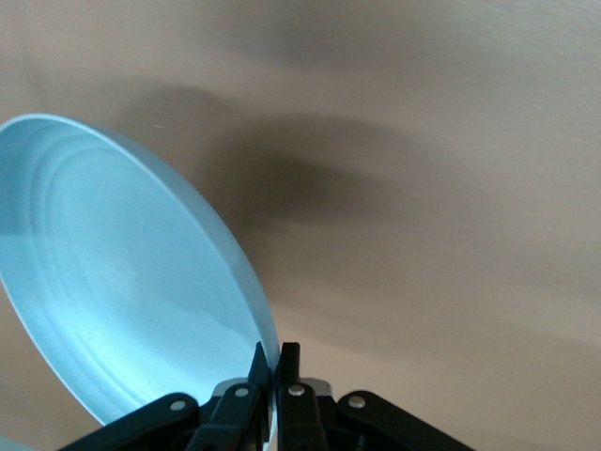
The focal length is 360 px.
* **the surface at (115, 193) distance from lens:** 16.6 centimetres
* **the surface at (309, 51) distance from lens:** 21.5 centimetres
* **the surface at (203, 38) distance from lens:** 22.7 centimetres
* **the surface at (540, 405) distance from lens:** 31.0 centimetres
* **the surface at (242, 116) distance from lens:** 24.7 centimetres
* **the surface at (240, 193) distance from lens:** 27.8 centimetres
